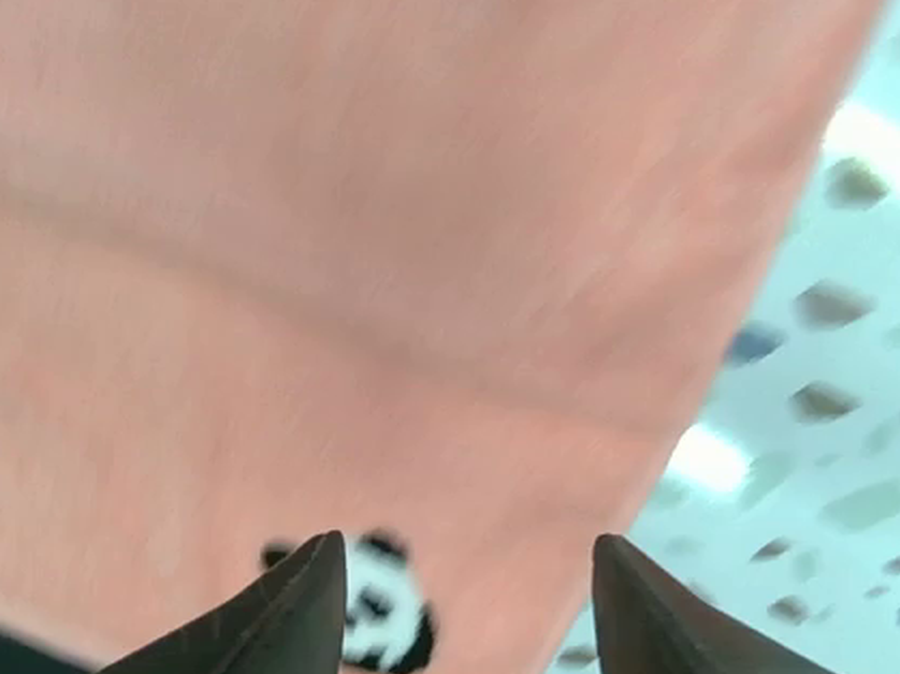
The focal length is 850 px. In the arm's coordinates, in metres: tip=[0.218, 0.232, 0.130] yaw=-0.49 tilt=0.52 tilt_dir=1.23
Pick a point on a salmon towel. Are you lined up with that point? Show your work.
Salmon towel: at (316, 226)
Spot straight below the gripper: (504, 368)
Offset right in the image ≈ -0.057 m
Offset up in the image ≈ 0.043 m
Image right, in the arm's axes = (cos(yaw), sin(yaw)) = (cos(-0.49), sin(-0.49)) = (0.882, -0.471)
Image up, in the arm's axes = (-sin(yaw), cos(yaw)) = (0.471, 0.882)
Move = offset right * image right + offset up * image up = -0.057 * (0.882, -0.471) + 0.043 * (0.471, 0.882) = (-0.030, 0.065) m
Goal = tip + move = (0.218, 0.232) + (-0.030, 0.065) = (0.188, 0.297) m
Length of the move = sqrt((-0.030)^2 + 0.065^2) = 0.072 m
Lined up (within 0.02 m)? 0.072 >= 0.02, so no
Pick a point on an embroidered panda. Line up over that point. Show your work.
Embroidered panda: at (387, 634)
Spot straight below the gripper: (504, 368)
Offset right in the image ≈ -0.041 m
Offset up in the image ≈ -0.102 m
Image right, in the arm's axes = (cos(yaw), sin(yaw)) = (cos(-0.49), sin(-0.49)) = (0.882, -0.471)
Image up, in the arm's axes = (-sin(yaw), cos(yaw)) = (0.471, 0.882)
Move = offset right * image right + offset up * image up = -0.041 * (0.882, -0.471) + (-0.102) * (0.471, 0.882) = (-0.084, -0.071) m
Goal = tip + move = (0.218, 0.232) + (-0.084, -0.071) = (0.134, 0.161) m
Length of the move = sqrt((-0.084)^2 + (-0.071)^2) = 0.110 m
Lined up before the move (within 0.02 m)? 0.110 >= 0.02, so no
